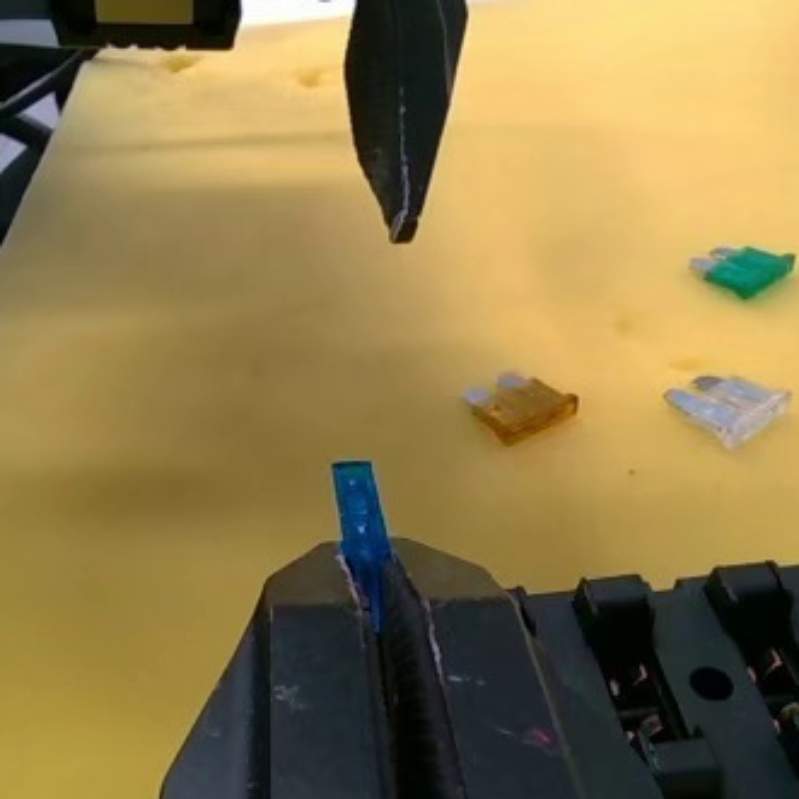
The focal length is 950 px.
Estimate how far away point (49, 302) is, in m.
0.252
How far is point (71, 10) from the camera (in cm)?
17.9
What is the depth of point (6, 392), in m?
0.224
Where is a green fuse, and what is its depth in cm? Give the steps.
Location: (742, 269)
Edge pixels: (691, 262), (781, 278)
Apparent size = √((781 - 691)² + (278 - 262)²) = 91 px
True size ≈ 2.1 cm
Distance from the camera = focal length × true size / apparent size = 950 × 2.1 / 91 = 21.9 cm
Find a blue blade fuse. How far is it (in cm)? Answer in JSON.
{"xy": [365, 539], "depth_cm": 10.0}
